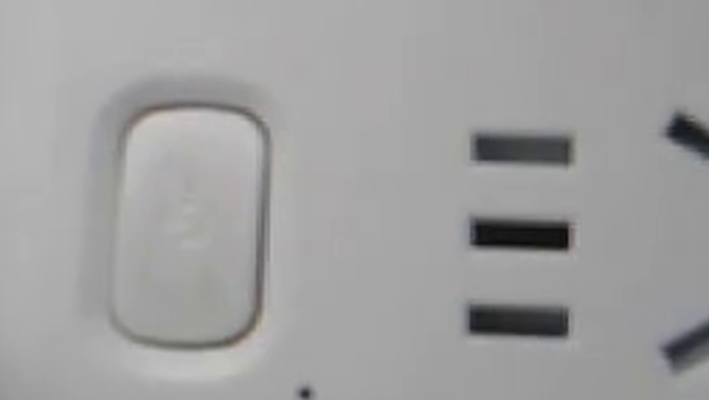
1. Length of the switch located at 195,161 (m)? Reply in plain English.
Around 0.017 meters, longest side.
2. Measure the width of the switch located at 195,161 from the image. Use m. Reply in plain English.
Somewhere near 0.010 meters.
